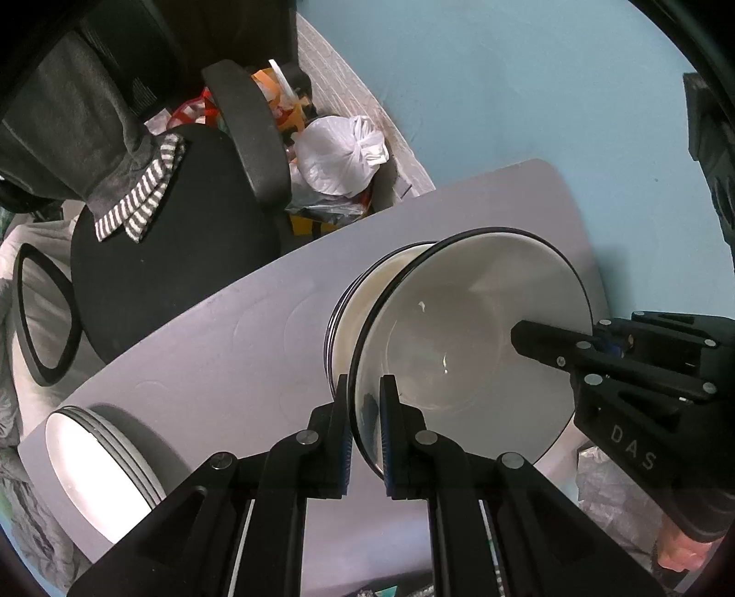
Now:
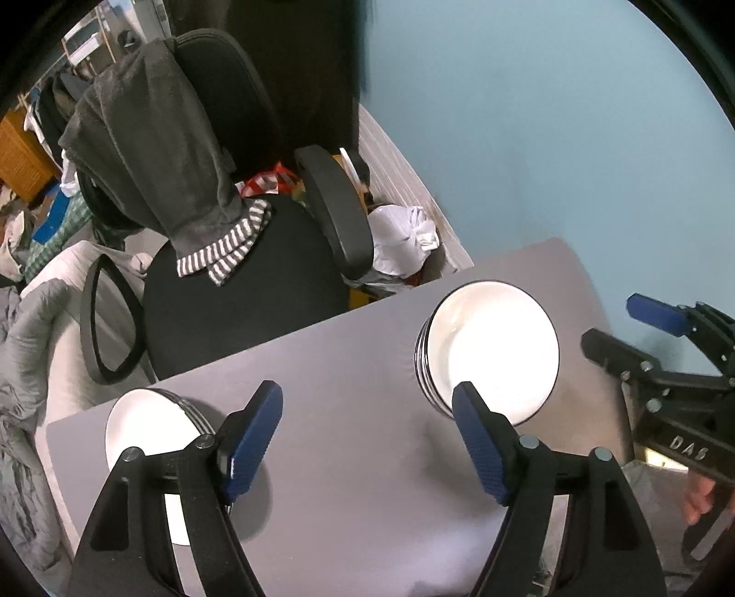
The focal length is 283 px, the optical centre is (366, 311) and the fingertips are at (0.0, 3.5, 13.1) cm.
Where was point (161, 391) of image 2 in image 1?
[71, 413]
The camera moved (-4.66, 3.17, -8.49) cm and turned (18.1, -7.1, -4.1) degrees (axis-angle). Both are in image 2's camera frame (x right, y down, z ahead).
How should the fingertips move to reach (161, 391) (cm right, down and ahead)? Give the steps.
In image 1: (71, 413)
Lens distortion: too large to triangulate
Estimated depth: about 21.4 cm
Right of the camera: about -19.9 cm
Down from the camera: about 7.8 cm
From the fingertips = (right, down, depth) - fingertips = (-19.9, 7.8, 21.4) - (0.0, 3.5, 13.1) = (-19.9, 4.3, 8.3) cm
If I closed now, would that point be between the fingertips? no
